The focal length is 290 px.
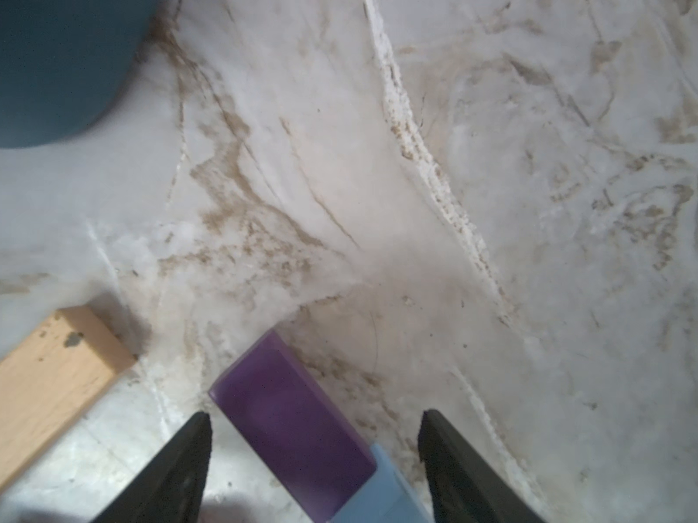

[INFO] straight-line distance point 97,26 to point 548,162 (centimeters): 18.9
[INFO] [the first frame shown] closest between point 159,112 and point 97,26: point 97,26
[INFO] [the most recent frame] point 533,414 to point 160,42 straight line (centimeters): 21.9
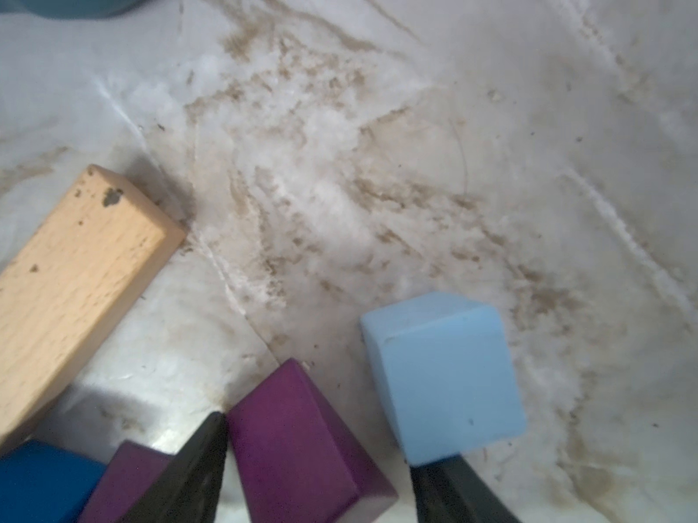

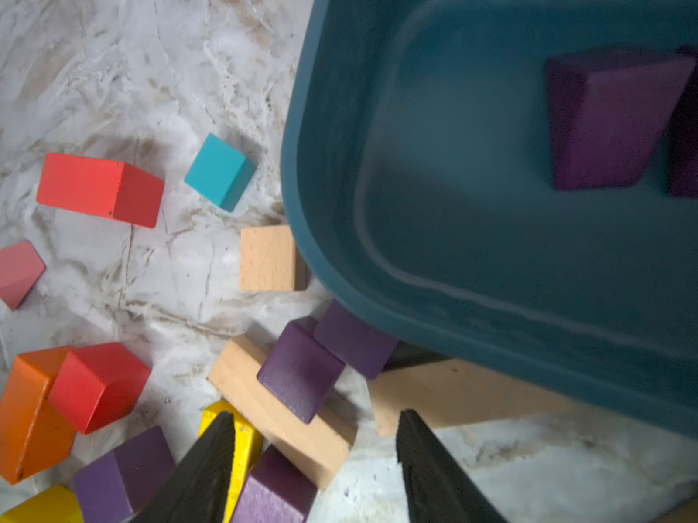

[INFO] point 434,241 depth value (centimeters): 14.4
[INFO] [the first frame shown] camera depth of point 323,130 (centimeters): 12.7
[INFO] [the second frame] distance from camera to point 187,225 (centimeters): 9.2
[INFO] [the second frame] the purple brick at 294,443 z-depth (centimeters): 7.8
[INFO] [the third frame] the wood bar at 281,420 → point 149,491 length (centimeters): 8.0
